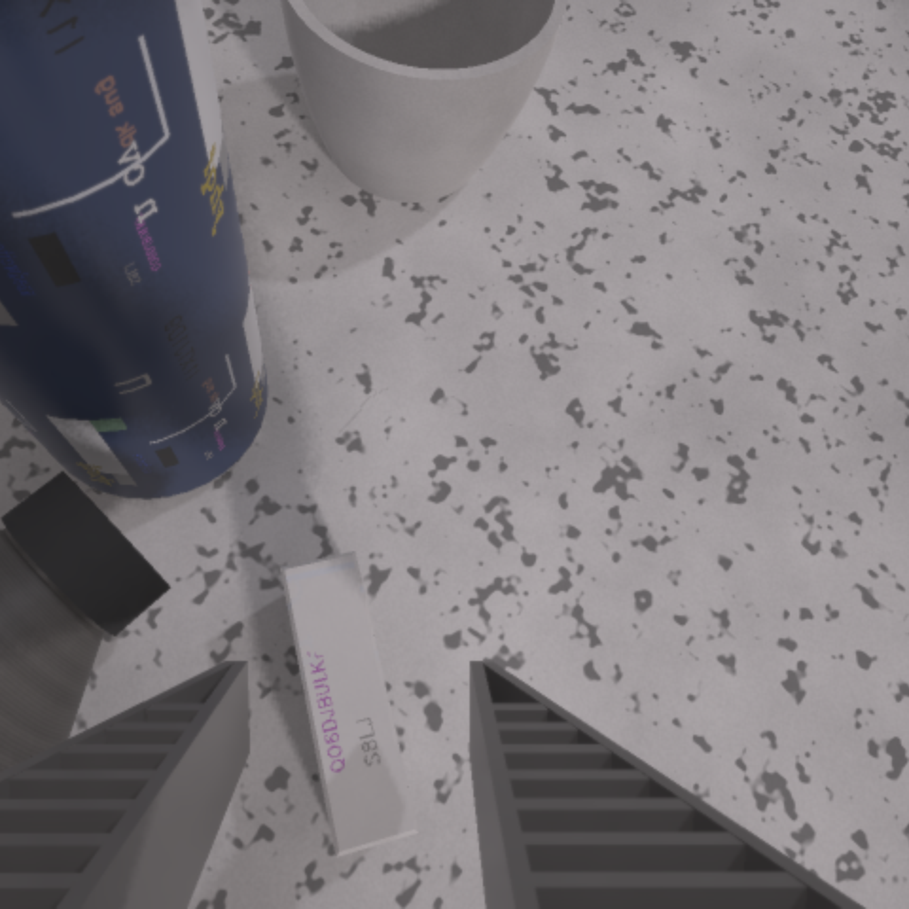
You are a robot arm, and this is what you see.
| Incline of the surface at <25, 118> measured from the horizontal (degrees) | 90 |
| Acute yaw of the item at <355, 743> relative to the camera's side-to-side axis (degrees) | 75 |
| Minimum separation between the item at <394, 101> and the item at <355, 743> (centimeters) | 10 |
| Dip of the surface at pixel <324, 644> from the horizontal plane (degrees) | 0 |
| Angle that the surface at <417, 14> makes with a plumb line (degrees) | 14 |
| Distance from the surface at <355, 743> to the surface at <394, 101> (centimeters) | 14 |
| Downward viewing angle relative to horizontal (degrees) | 68 |
